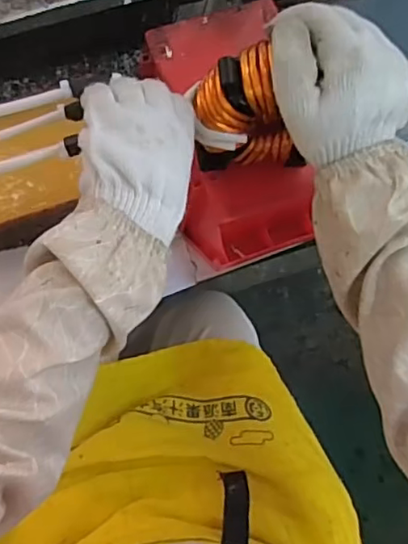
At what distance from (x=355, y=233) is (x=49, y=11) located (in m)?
0.39

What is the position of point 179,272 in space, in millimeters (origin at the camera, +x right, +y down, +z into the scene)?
(-27, 1, 630)

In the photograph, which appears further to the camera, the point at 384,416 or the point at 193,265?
the point at 193,265

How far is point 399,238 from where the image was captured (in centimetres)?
40.4

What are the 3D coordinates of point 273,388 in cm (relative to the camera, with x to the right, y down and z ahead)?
(7.7, 13.4, 68.8)

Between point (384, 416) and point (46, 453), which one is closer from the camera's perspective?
point (46, 453)

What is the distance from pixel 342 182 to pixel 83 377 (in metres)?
0.22

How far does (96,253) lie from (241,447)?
0.34 meters

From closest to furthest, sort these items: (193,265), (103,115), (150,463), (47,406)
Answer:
1. (47,406)
2. (103,115)
3. (150,463)
4. (193,265)

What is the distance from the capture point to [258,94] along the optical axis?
16.47 inches

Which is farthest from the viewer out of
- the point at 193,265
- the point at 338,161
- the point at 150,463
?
the point at 193,265

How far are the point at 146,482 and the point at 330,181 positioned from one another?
1.084 feet

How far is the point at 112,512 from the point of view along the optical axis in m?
0.54

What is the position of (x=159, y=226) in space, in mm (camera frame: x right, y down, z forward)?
(-29, -29, 376)

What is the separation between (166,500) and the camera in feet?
1.83

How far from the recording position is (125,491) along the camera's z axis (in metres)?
0.55

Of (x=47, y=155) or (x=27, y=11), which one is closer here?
(x=47, y=155)

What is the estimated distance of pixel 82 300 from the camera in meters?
0.35

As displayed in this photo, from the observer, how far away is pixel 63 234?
341 millimetres

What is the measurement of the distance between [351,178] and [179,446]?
31.9 cm

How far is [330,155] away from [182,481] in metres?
0.34

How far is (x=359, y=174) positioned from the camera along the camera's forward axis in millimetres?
412

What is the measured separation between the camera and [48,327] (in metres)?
0.34
